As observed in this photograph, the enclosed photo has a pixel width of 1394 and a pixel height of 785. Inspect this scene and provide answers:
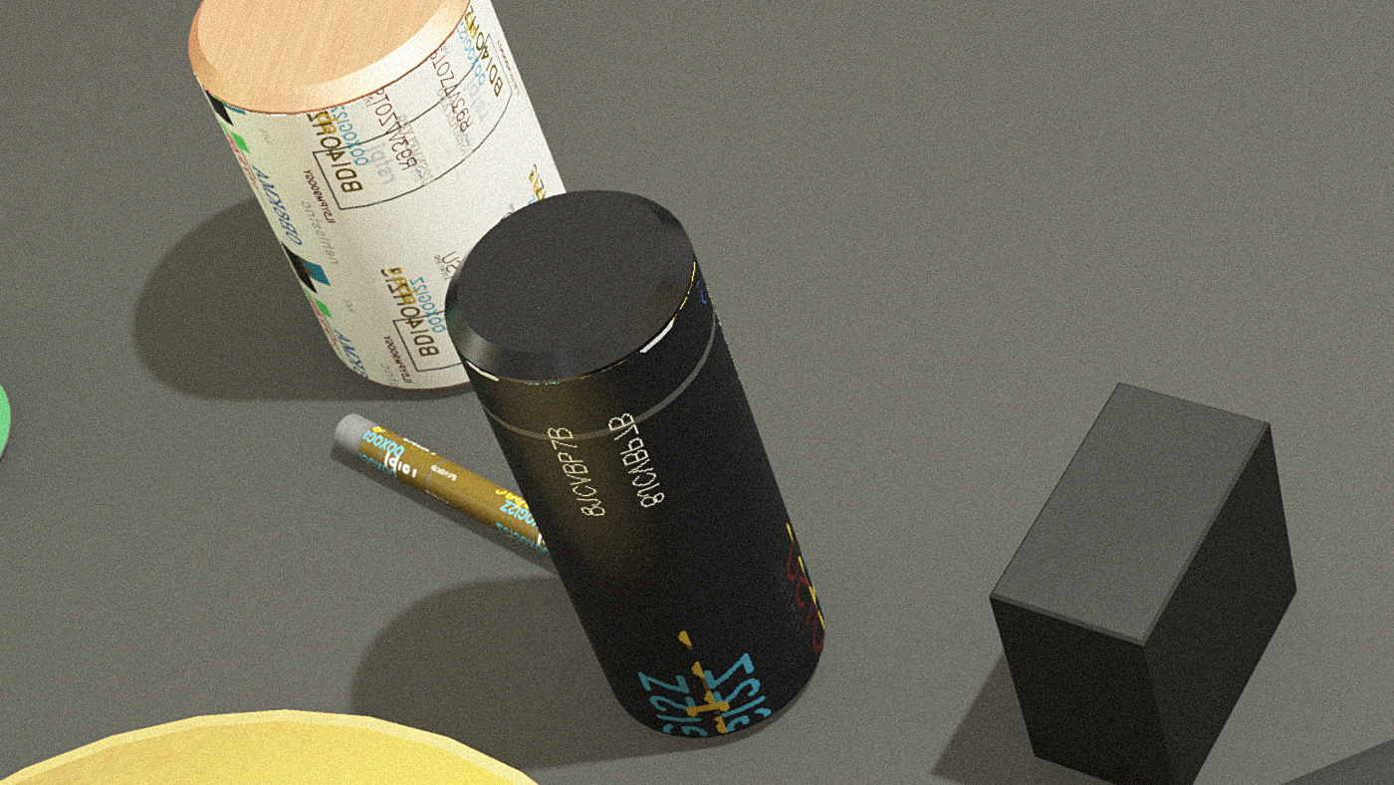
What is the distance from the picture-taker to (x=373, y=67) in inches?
27.47

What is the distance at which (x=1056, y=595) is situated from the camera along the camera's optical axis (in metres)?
0.607

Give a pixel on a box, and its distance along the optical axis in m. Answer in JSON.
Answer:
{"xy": [1147, 589], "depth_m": 0.602}

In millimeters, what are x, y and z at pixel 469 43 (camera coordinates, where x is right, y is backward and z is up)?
(-55, -713, 85)

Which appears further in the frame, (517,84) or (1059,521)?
(517,84)

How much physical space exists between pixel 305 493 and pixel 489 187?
9.7cm

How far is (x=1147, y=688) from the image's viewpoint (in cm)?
60.6

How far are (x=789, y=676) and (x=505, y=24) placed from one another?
10.86 inches

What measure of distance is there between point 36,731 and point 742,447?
8.53 inches

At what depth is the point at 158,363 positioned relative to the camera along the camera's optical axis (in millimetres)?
812

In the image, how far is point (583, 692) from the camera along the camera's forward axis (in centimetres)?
69.9

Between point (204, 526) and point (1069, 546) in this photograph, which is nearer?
point (1069, 546)

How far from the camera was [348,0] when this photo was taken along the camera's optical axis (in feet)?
2.350

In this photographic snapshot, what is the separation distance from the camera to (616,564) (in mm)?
630

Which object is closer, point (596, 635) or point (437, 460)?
point (596, 635)

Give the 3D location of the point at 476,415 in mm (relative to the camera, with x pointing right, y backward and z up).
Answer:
(-58, -768, -6)

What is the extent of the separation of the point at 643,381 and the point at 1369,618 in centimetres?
18.2

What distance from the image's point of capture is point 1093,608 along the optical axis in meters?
0.602
